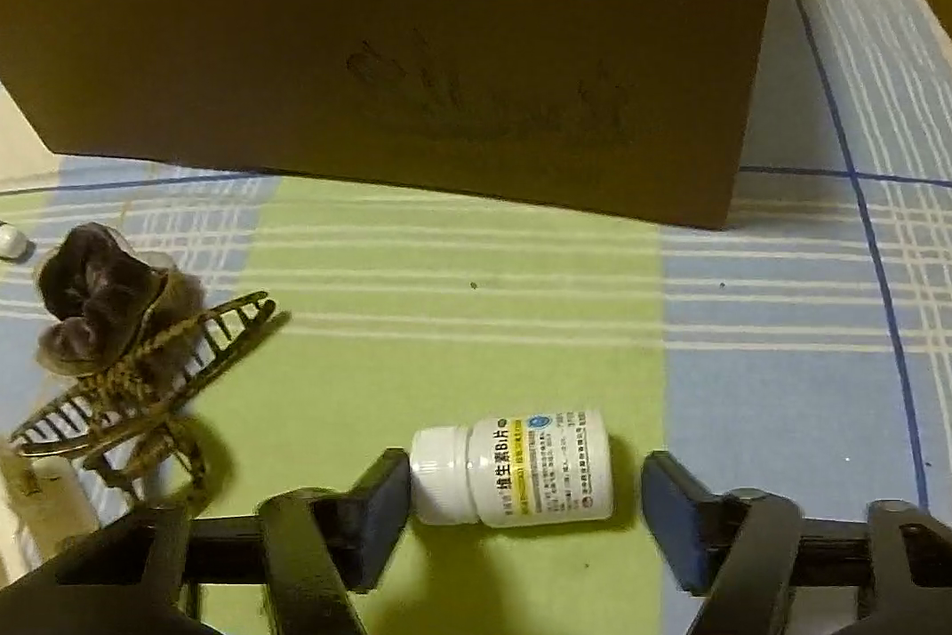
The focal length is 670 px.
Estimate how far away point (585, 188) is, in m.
0.214
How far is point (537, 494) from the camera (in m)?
0.148
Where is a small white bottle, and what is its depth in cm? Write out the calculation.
Pixel: (499, 470)
Edges: (506, 417), (515, 525)
Size in the image = √((515 - 506)² + (525 - 417)²) = 108 px
True size ≈ 2.6 cm
Depth = focal length · true size / size in the image = 670 · 2.6 / 108 = 16.1 cm
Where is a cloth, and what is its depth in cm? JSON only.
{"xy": [884, 325], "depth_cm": 18.8}
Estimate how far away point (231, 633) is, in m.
0.149
